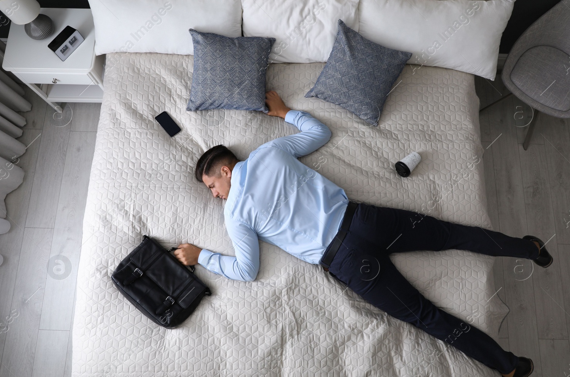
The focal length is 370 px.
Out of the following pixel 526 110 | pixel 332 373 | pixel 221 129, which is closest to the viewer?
pixel 332 373

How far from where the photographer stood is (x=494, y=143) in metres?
2.46

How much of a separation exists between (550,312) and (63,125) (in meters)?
3.23

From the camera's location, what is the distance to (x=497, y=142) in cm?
246

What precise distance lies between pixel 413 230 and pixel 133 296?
1270 millimetres

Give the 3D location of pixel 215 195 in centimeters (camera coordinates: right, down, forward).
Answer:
(-33, 3, 174)

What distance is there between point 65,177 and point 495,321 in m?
2.53

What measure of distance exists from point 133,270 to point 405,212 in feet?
4.09

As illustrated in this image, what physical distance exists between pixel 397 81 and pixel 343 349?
1.40 meters

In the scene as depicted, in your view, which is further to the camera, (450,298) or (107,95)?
(107,95)

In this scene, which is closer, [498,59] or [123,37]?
[123,37]

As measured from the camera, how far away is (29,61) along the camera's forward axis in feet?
6.72

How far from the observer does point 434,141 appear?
74.4 inches

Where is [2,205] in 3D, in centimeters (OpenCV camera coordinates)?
(-170, 11, 224)

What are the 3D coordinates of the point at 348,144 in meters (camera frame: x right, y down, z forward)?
(0.32, -0.22, 1.88)

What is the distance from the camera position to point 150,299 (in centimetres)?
160

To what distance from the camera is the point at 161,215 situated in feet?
5.69

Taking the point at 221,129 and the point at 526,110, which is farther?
the point at 526,110

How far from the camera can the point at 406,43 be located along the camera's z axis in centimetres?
198

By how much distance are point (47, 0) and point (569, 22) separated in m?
3.20

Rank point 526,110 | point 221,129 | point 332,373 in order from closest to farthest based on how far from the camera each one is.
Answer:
1. point 332,373
2. point 221,129
3. point 526,110

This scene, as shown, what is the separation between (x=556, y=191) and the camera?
7.71 ft

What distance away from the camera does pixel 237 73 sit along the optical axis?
6.15ft
